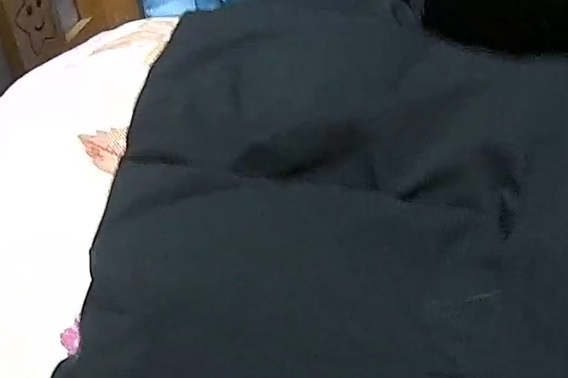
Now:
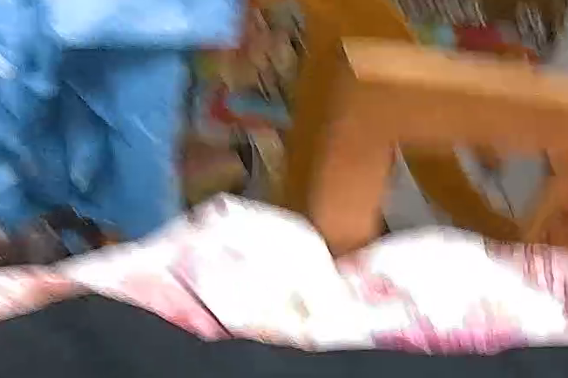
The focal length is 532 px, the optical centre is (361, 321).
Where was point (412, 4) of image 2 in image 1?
out of view
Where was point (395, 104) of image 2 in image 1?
out of view
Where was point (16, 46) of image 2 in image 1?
out of view
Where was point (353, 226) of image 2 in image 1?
hidden
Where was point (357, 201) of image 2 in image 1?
out of view
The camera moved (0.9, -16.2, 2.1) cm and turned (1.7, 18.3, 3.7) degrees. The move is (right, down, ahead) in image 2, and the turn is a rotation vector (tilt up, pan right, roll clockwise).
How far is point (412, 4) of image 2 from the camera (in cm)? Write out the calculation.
Same point in image 1: out of view, so can't triangulate
Depth: about 164.1 cm
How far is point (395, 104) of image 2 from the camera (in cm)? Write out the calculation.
Same point in image 1: out of view, so can't triangulate
Depth: about 27.0 cm
